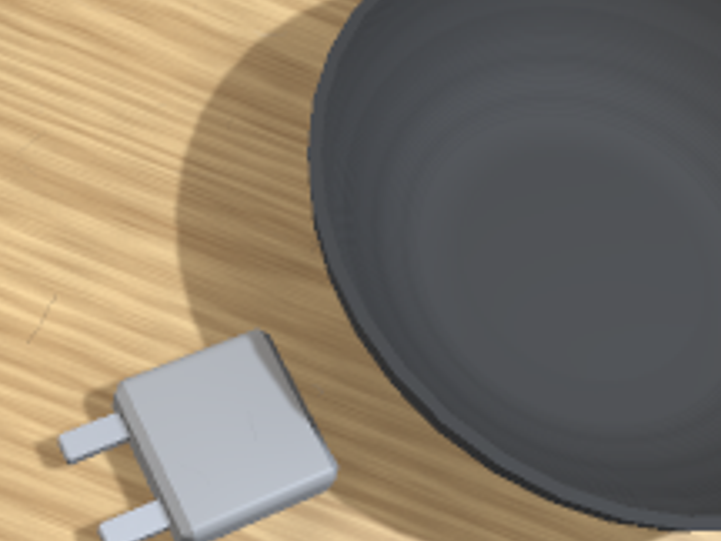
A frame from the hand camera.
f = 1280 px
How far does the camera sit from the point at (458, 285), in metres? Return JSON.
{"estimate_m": 0.32}
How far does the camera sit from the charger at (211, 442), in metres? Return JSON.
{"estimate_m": 0.28}
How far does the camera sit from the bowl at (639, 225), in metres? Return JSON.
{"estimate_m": 0.35}
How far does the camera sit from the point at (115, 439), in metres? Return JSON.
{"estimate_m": 0.28}
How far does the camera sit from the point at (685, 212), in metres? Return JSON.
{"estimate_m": 0.35}
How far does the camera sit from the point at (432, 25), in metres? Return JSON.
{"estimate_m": 0.33}
